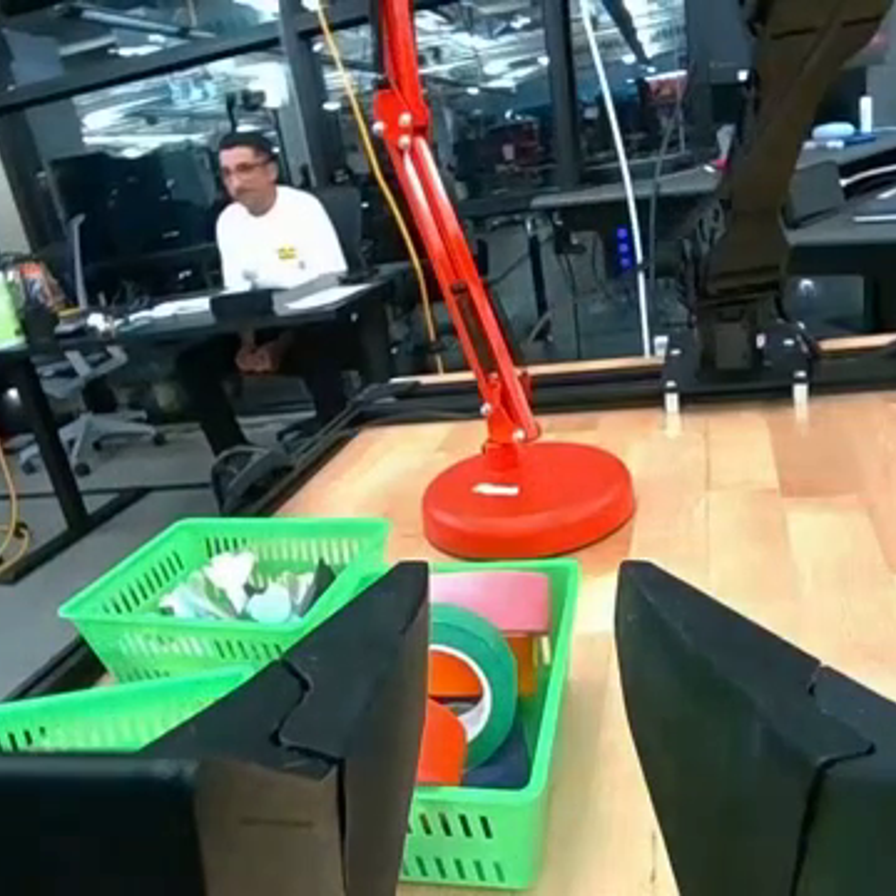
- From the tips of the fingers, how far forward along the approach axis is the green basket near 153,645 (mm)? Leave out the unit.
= 262
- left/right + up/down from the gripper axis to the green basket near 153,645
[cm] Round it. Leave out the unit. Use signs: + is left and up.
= [+16, -18]
